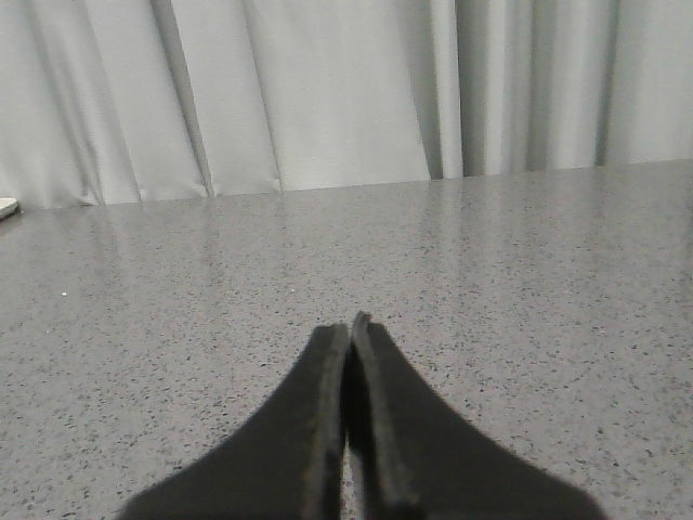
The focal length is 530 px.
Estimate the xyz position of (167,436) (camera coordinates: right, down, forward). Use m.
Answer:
(-0.086, 0.095, 0.254)

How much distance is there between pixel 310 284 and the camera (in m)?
0.408

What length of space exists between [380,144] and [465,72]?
0.143m

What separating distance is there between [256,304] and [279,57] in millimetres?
375

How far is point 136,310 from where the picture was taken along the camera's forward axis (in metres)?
0.387

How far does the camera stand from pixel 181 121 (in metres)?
0.649

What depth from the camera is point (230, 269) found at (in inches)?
17.67

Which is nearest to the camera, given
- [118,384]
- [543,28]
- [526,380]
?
[526,380]

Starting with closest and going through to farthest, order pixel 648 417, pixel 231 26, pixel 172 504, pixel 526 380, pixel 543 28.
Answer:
pixel 172 504 < pixel 648 417 < pixel 526 380 < pixel 231 26 < pixel 543 28

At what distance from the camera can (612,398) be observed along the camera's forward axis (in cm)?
25.6

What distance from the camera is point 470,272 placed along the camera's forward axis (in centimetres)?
40.6

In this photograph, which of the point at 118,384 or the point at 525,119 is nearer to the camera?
the point at 118,384

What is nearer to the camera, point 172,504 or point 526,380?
point 172,504

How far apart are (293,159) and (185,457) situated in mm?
488

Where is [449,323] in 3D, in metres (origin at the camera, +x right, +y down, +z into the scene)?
(0.064, 0.055, 0.334)

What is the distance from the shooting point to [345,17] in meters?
0.621

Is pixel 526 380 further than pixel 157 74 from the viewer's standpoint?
No

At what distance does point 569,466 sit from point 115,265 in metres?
0.401

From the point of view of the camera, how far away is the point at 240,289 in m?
0.409

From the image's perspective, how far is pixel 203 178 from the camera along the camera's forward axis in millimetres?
680

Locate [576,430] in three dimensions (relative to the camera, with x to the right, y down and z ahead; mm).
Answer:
(101, 86, 237)

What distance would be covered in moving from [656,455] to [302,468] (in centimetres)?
21.4

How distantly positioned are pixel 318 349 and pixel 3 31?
68.7cm
